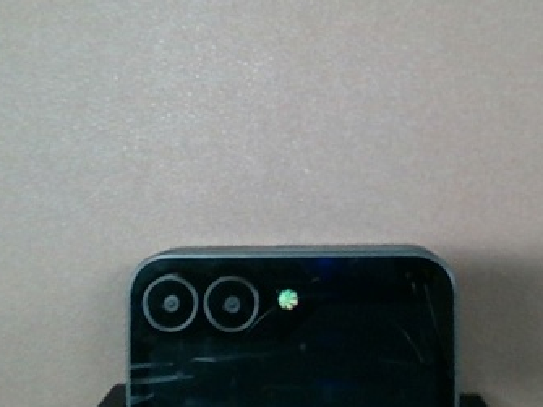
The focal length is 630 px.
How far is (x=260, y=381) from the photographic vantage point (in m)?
0.139

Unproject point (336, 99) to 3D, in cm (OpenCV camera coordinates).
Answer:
(1.6, -2.5, 14.9)

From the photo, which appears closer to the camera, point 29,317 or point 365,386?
point 365,386

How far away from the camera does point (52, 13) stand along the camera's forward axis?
0.160 metres

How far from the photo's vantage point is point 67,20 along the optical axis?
0.159 metres

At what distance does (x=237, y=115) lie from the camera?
0.152 metres

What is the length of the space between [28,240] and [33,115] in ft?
0.100

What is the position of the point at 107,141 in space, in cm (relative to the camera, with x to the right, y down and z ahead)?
(-3.9, -1.5, 15.8)

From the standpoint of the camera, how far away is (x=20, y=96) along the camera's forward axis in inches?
6.34

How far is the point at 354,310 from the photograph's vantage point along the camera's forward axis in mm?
137

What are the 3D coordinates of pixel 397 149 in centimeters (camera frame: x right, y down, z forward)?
(3.0, -1.3, 14.6)

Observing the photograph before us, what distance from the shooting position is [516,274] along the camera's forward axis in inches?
5.59

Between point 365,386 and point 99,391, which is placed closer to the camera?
point 365,386

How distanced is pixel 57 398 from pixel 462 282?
0.101 m

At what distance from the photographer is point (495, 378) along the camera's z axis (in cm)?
14.3

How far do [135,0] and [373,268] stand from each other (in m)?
0.087

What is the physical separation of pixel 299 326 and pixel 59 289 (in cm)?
6.1

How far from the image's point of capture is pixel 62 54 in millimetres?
159

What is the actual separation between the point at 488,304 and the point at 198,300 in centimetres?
6.7

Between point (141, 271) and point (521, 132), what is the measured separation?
0.092 metres
